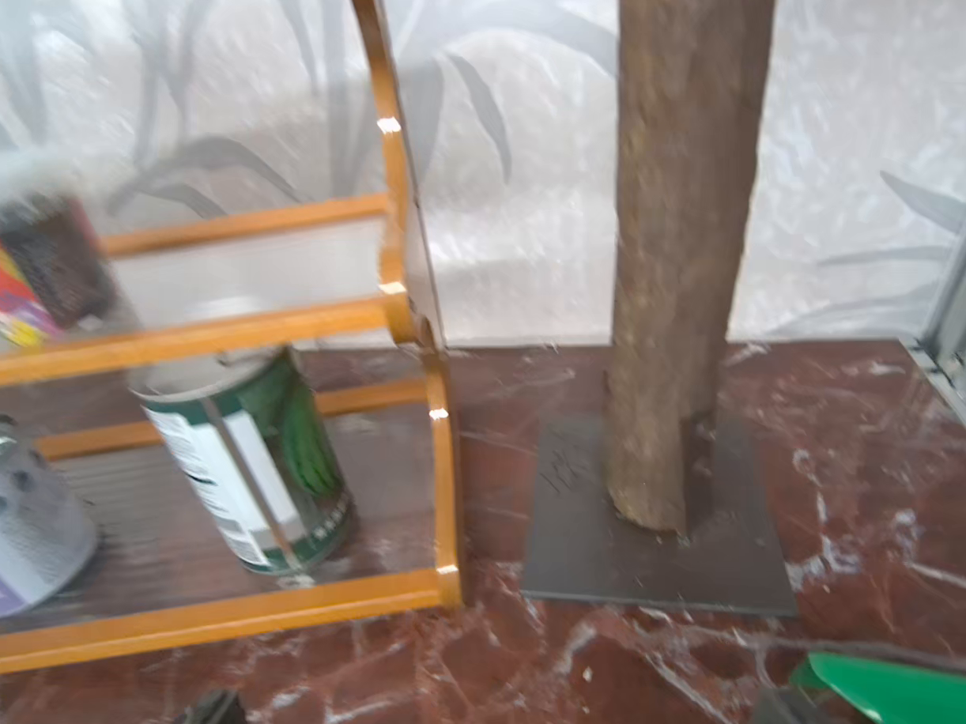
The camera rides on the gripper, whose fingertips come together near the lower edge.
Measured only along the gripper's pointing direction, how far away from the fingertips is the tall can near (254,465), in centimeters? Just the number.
15.9

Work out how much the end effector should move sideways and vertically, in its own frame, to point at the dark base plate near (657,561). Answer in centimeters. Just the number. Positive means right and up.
8.9, -11.9

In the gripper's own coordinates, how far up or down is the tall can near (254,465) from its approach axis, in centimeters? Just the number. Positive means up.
-5.3

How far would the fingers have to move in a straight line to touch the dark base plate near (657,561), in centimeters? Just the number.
22.7

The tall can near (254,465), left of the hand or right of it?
left

